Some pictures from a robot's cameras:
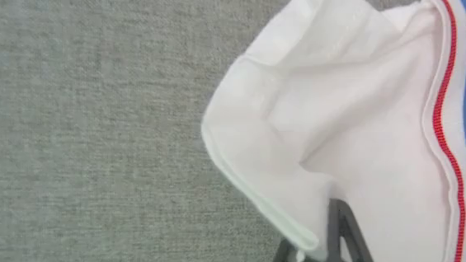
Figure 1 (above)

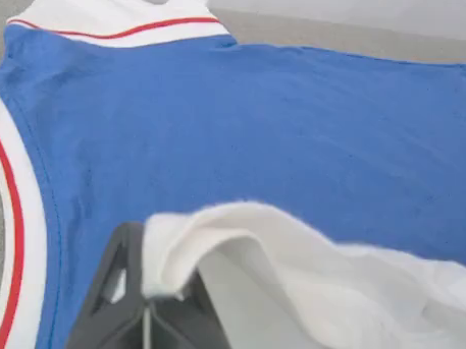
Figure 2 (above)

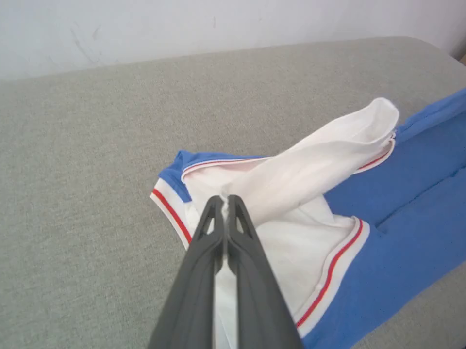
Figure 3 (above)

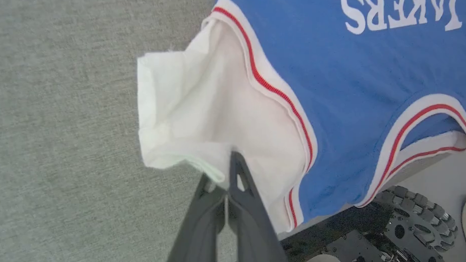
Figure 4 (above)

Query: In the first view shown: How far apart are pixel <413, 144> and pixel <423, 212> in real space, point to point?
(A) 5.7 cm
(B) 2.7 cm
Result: B
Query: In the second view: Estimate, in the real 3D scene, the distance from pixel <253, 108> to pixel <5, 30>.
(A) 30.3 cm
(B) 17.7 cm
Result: B
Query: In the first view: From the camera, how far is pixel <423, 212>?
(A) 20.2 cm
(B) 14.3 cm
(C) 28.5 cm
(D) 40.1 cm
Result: B
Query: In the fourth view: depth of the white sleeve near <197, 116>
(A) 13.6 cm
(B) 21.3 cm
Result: A
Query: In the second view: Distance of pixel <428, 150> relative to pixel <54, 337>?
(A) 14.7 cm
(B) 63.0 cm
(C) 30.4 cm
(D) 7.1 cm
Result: C
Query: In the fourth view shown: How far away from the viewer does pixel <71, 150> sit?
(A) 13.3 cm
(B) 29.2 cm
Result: A
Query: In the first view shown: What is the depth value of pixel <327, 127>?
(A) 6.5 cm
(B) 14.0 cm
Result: B
